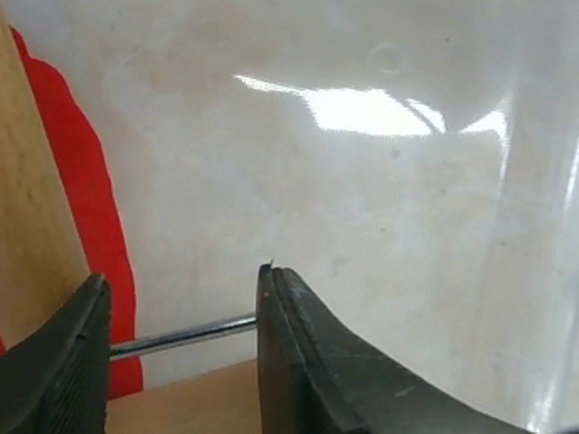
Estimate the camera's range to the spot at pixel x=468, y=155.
0.217 m
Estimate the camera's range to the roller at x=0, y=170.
0.128 m
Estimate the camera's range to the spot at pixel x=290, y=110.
0.217 m
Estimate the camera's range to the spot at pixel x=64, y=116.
0.210 m
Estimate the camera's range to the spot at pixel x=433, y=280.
0.206 m
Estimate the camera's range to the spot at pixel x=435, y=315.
0.204 m
